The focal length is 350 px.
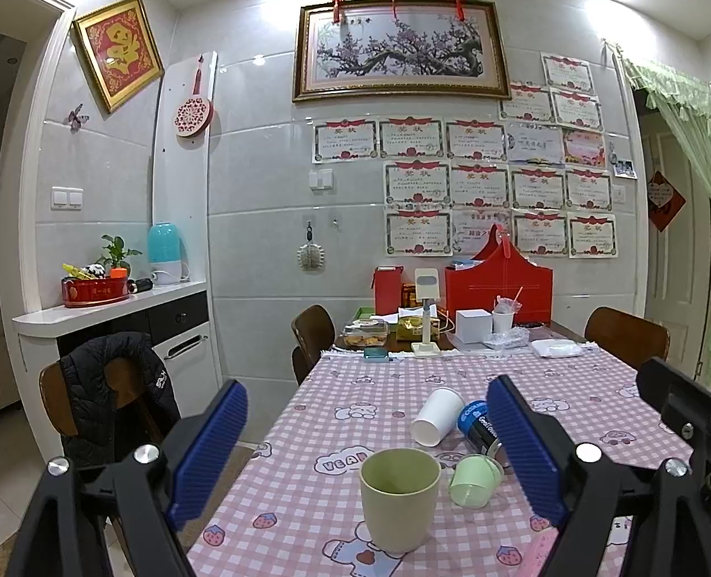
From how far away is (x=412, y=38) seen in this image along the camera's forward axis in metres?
1.276

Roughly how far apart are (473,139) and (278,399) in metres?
1.497

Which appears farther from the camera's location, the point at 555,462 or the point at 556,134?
the point at 556,134

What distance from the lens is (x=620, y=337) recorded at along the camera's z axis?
895mm

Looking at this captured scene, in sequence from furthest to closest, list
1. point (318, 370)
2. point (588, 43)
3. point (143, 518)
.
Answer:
point (588, 43), point (318, 370), point (143, 518)

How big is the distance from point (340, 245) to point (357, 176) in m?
0.307

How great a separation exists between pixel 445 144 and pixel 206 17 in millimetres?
1553

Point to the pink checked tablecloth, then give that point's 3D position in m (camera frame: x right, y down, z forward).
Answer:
(301, 548), at (-0.061, 0.285, 0.298)

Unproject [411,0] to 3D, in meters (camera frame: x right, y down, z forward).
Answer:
(0.260, -1.398, 1.231)

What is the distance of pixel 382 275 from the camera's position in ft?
4.326

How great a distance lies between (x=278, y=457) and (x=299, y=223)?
3.746ft

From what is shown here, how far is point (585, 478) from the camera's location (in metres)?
0.060

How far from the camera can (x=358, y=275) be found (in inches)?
57.90

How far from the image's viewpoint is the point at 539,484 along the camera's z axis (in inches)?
2.77

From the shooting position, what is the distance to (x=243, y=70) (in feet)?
4.623

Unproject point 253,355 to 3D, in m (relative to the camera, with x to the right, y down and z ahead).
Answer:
(-0.485, 0.317, 1.583)

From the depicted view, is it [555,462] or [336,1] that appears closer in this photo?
[555,462]

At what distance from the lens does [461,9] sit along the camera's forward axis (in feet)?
3.941

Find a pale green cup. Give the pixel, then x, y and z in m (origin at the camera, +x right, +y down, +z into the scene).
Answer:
[399, 499], at (0.038, 0.188, 0.265)
